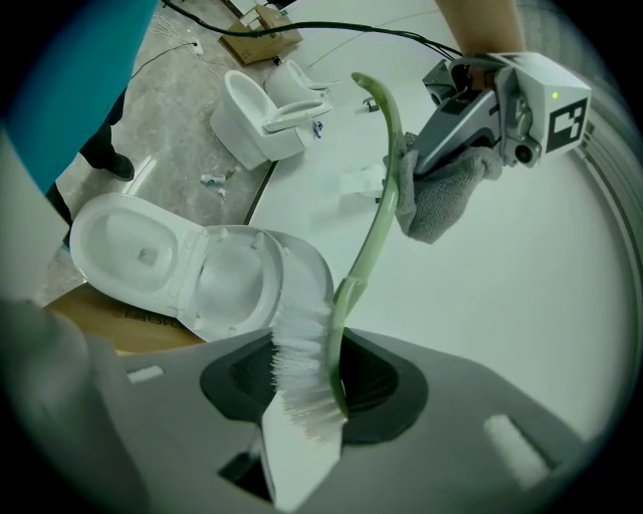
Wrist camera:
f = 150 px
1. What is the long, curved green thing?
It is the handle of a brush with white bristles.
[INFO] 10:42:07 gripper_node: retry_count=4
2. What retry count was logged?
4 retries.
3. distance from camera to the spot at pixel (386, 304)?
18.9in.
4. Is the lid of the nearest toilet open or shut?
Open.
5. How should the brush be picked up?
By its handle, not the bristles.
